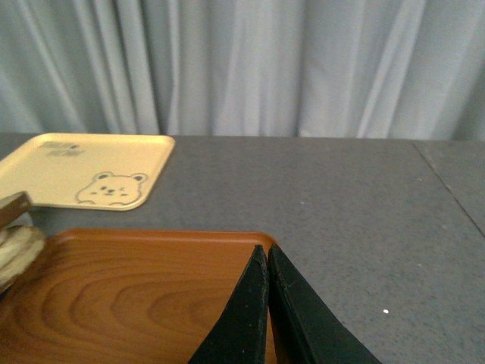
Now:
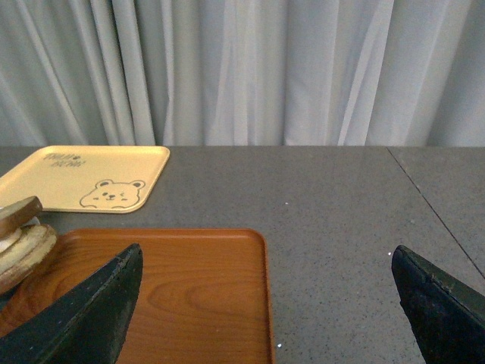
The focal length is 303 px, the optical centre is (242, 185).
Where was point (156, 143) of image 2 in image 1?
[160, 131]
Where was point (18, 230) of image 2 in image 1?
[4, 231]
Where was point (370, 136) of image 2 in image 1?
[393, 128]
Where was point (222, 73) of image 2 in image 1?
[233, 57]
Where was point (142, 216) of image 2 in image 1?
[144, 214]
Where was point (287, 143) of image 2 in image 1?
[302, 134]
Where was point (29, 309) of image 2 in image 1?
[15, 322]
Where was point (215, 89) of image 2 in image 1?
[225, 74]
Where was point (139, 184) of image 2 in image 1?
[141, 178]
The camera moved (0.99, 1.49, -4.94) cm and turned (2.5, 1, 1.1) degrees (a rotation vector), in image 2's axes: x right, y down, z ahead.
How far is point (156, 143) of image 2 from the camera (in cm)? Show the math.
Match in image 1: (160, 131)
Lens distortion: small
With the camera's turn undone = (160, 131) rotated by (-2.5, -1, -1.1) degrees = (154, 146)
Disparity in y = 146 − 143 = 3 px, too small to triangulate
Depth ≈ 72.2 cm
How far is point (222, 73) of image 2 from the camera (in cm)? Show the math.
Match in image 1: (233, 57)
Lens distortion: small
With the camera's turn undone = (233, 57) rotated by (-2.5, -1, -1.1) degrees = (226, 72)
Disparity in x = 226 − 222 = 4 px, too small to triangulate
Depth ≈ 59.3 cm
